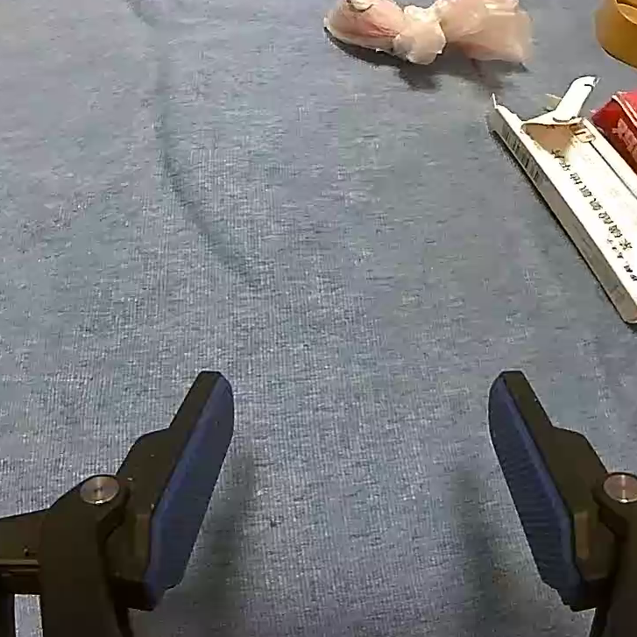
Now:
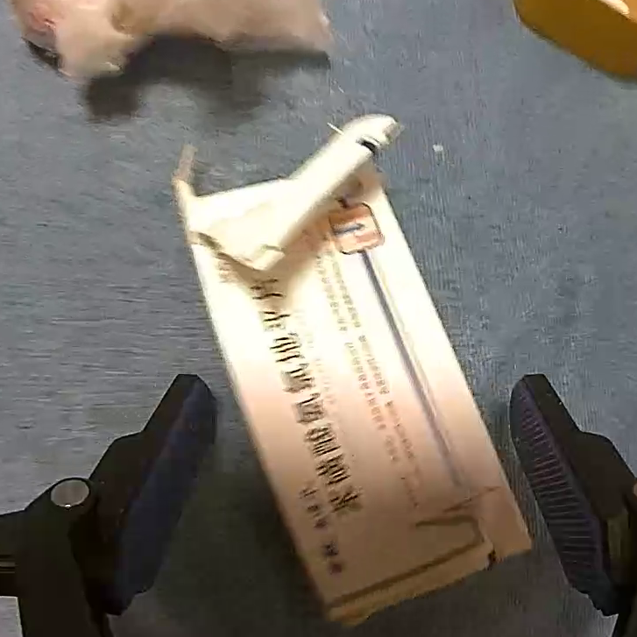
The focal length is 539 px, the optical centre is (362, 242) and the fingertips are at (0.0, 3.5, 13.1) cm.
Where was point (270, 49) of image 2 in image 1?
[500, 58]
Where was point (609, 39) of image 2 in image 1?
out of view
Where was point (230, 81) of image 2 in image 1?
[482, 75]
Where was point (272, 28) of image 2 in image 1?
[508, 45]
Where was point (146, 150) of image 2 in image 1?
[453, 105]
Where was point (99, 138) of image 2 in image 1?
[420, 98]
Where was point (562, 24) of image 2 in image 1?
[632, 50]
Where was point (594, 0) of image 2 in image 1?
out of view
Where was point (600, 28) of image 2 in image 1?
out of view
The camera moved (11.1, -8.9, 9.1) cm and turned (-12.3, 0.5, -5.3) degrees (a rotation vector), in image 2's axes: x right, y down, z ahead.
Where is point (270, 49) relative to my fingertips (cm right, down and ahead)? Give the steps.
In image 1: (500, 58)
Lens distortion: too large to triangulate
Depth ≈ 15.5 cm
Right of the camera ≈ -2.8 cm
Down from the camera ≈ -5.9 cm
Offset = (right, down, depth) - fingertips = (-2.8, -5.9, 15.5) - (0.0, 3.5, 13.1) = (-2.8, -9.4, 2.4) cm
Between the fingers? no
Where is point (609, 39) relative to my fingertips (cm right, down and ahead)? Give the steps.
In image 1: out of view, so can't triangulate
Depth ≈ 18.1 cm
Right of the camera ≈ 9.5 cm
Down from the camera ≈ -7.8 cm
Offset = (right, down, depth) - fingertips = (9.5, -7.8, 18.1) - (0.0, 3.5, 13.1) = (9.5, -11.3, 5.0) cm
Between the fingers? no
